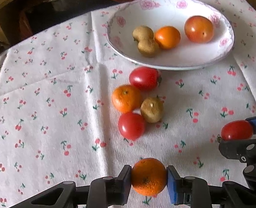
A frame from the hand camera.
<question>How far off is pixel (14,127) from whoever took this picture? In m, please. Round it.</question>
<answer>0.22</answer>
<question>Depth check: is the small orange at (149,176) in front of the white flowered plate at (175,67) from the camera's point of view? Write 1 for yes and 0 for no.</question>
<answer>1</answer>
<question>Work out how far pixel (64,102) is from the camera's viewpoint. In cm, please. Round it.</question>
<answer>23</answer>
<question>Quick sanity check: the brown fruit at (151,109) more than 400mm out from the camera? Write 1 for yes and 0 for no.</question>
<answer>0</answer>
